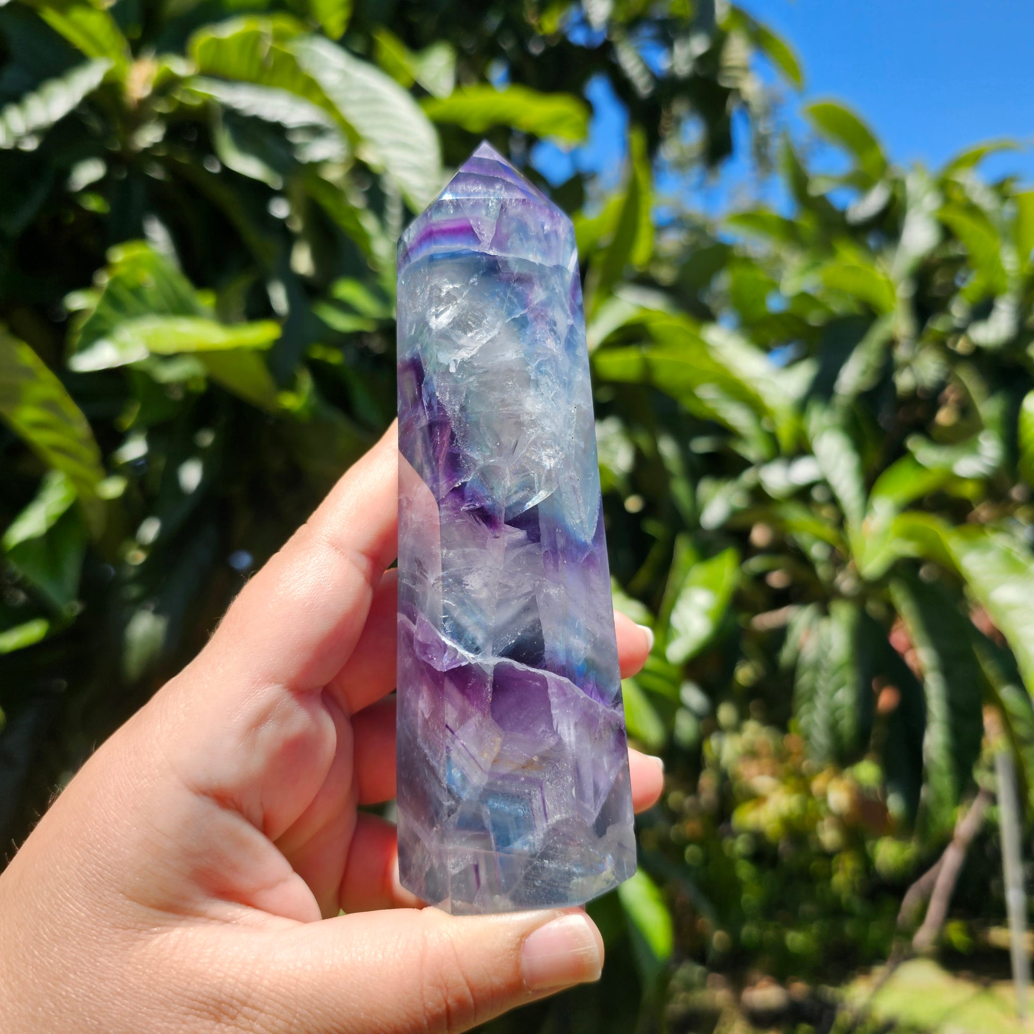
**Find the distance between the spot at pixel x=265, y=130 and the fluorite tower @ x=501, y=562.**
Just about 13.2 cm.

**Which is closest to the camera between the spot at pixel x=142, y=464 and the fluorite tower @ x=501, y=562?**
The fluorite tower @ x=501, y=562, I think.

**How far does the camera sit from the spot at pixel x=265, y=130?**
26.8 cm, roughly.

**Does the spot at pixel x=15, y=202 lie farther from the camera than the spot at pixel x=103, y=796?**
yes

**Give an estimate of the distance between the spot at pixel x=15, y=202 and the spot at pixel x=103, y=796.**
13.0 cm or so.

